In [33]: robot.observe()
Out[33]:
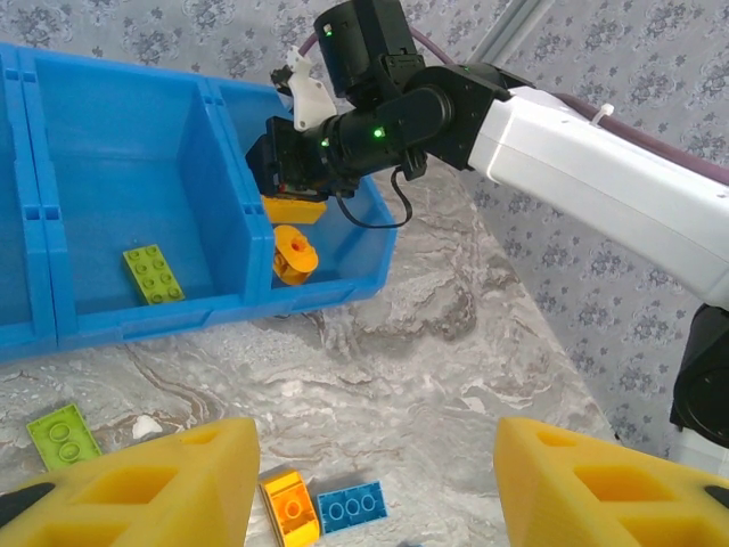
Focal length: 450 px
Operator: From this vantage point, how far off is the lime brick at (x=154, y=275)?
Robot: 408 mm
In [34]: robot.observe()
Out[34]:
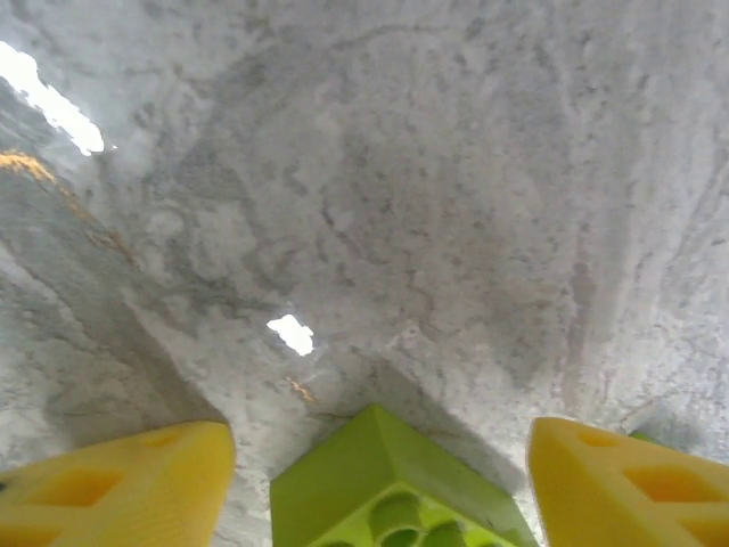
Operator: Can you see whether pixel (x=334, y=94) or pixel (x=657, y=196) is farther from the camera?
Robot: Pixel (x=657, y=196)
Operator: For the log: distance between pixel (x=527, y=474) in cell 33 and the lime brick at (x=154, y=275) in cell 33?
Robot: 404 mm
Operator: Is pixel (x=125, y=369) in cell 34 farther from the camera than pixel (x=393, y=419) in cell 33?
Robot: Nope
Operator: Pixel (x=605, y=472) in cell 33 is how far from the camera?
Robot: 69 mm
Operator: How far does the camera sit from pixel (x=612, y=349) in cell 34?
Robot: 103 mm
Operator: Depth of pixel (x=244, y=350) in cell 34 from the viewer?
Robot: 79 mm
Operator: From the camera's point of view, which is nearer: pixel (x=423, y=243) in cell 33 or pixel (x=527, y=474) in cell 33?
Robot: Pixel (x=527, y=474) in cell 33
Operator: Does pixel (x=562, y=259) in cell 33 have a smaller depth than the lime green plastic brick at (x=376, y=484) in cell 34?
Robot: Nope
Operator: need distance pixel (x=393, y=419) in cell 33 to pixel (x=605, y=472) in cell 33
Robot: 427 mm
